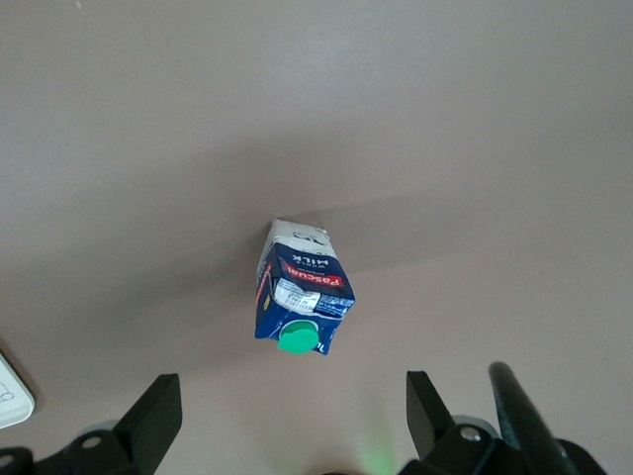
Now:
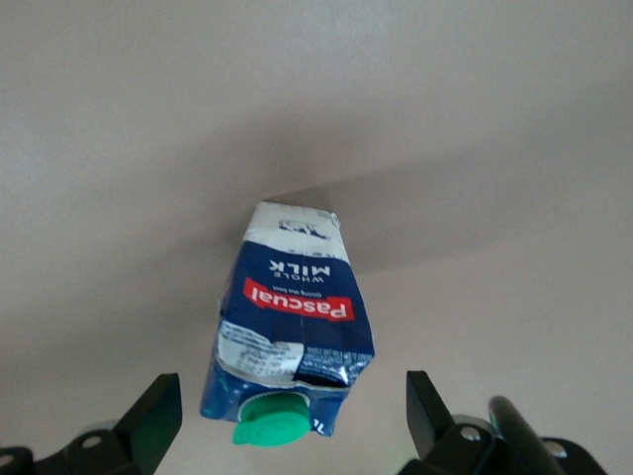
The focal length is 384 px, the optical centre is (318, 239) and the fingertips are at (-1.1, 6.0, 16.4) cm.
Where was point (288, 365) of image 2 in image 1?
[311, 303]
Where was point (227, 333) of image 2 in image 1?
[282, 284]
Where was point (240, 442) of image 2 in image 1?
[281, 347]
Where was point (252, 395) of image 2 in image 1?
[289, 321]
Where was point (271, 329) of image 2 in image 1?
[302, 285]
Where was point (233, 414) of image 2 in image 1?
[277, 332]
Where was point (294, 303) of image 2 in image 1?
[310, 276]
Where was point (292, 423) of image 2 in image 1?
[310, 337]
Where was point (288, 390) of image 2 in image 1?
[309, 319]
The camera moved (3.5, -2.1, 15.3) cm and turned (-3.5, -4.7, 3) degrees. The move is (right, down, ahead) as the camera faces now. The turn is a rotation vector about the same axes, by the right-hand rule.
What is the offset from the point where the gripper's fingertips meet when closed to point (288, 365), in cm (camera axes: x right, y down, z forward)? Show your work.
In image 1: (311, 303)
Lens distortion: small
Corrected for the turn = (311, 303) rotated by (3.5, 4.7, -3) degrees = (345, 279)
Parallax in y = 279 − 365 = -86 px
Pixels from centre = 279 − 239 = 40 px
Depth = (focal length × move down − pixels from centre × move ahead) / parallax = (384 × (-2.1) − 40 × 15.3) / (-86) = (-806.4 − 612) / (-86) = -1418.4 / (-86) = 16.5 cm
Right of the camera = (x − centre x) × depth / focal length = (288 − 318) × 16.5 / 384 = -1.3 cm
Down from the camera = (y − centre y) × depth / focal length = (365 − 239) × 16.5 / 384 = 5.4 cm
From the fingertips = (right, down, depth) − fingertips = (-1.3, 5.4, 16.5) − (-1.1, 6.0, 16.4) = (-0.2, -0.6, 0.1) cm
Between the fingers? yes
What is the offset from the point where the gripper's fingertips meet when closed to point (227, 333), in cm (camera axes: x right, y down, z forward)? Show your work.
In image 1: (282, 284)
Lens distortion: small
Corrected for the turn = (282, 284) rotated by (3.5, 4.7, -3) degrees = (315, 261)
Parallax in x = 315 − 227 = 88 px
Pixels from centre = 315 − 318 = -3 px
Depth = (focal length × move right − pixels from centre × move ahead) / parallax = (384 × 3.5 − (-3) × 15.3) / 88 = (1344 − (-45.9)) / 88 = 1389.9 / 88 = 15.8 cm
Right of the camera = (x − centre x) × depth / focal length = (227 − 318) × 15.8 / 384 = -3.7 cm
Down from the camera = (y − centre y) × depth / focal length = (333 − 239) × 15.8 / 384 = 3.9 cm
From the fingertips = (right, down, depth) − fingertips = (-3.7, 3.9, 15.8) − (-1.1, 6.0, 16.4) = (-2.6, -2.1, -0.6) cm
Between the fingers? no
